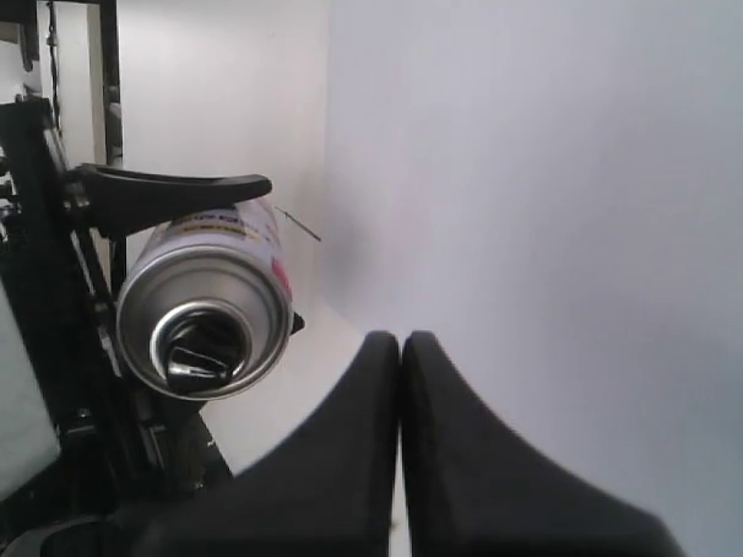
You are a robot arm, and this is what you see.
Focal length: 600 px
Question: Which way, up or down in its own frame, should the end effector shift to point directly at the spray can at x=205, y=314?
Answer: down

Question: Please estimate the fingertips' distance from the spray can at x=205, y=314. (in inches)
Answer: 4.0 in

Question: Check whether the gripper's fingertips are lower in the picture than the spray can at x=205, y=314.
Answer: yes

